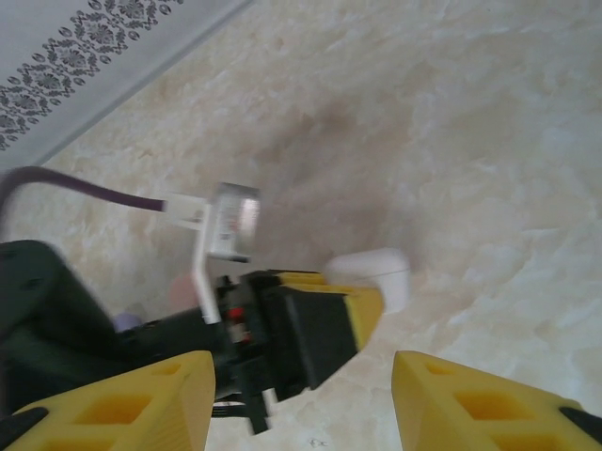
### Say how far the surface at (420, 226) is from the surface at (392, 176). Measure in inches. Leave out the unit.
2.1

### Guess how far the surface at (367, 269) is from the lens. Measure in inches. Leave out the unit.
9.5

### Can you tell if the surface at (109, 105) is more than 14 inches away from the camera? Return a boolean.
true

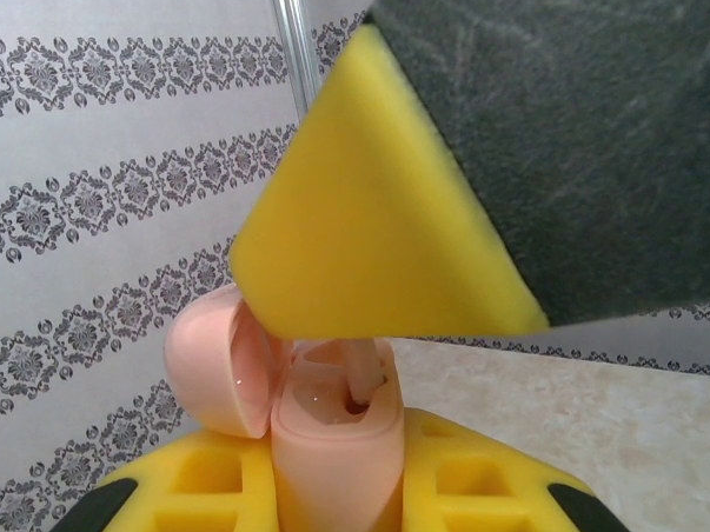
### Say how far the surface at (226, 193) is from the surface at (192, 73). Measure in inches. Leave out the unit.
6.5

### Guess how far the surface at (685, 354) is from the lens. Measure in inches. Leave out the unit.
24.4

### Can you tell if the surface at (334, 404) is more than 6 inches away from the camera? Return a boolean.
false

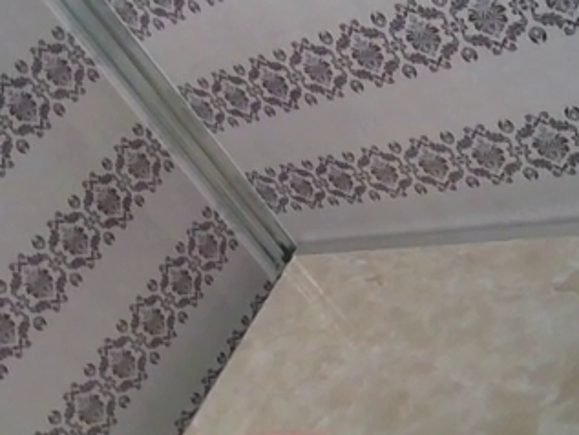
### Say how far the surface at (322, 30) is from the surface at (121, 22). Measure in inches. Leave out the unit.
9.7

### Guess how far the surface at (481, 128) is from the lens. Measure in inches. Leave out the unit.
25.7

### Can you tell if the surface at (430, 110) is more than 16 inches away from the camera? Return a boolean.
true

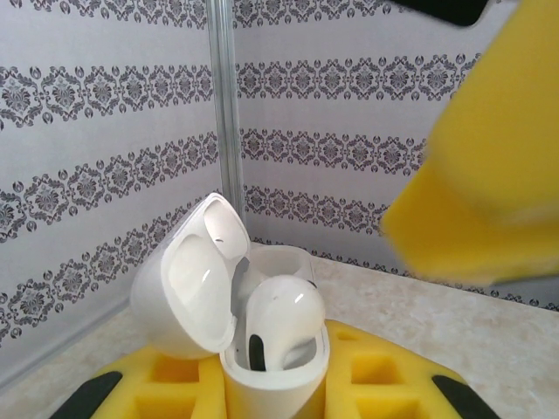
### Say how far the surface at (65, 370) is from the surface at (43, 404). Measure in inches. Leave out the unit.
1.9

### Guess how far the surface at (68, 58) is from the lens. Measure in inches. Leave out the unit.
18.3

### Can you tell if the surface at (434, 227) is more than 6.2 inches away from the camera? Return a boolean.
false

